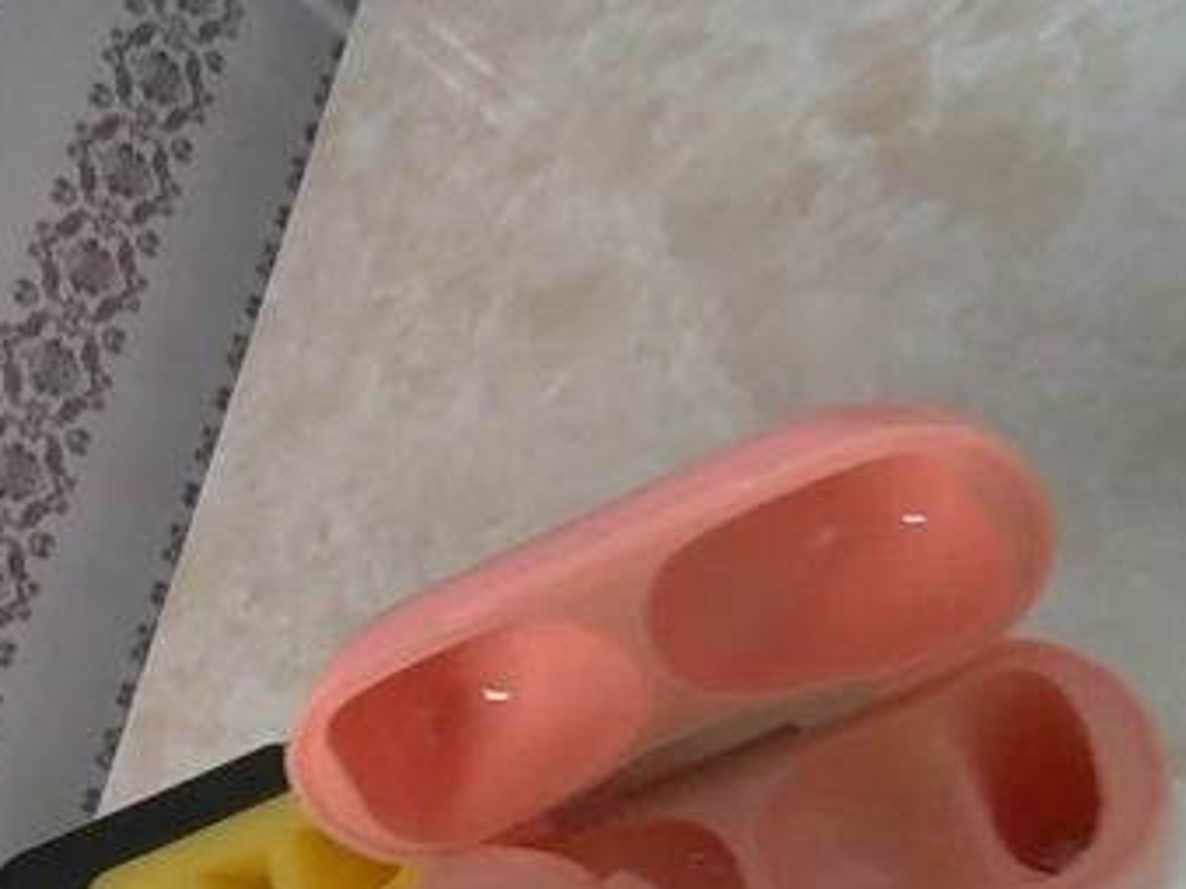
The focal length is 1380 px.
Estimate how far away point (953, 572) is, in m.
0.099
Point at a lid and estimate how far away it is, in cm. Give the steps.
Pixel: (837, 558)
Opposite edges: (292, 773), (1038, 481)
Apparent size = √((1038 - 292)² + (773 - 481)²) = 801 px
Physical size ≈ 6.0 cm
Depth = focal length · physical size / apparent size = 1380 · 6.0 / 801 = 10.3 cm
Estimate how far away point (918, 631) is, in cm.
10.2
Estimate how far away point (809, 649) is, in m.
0.104
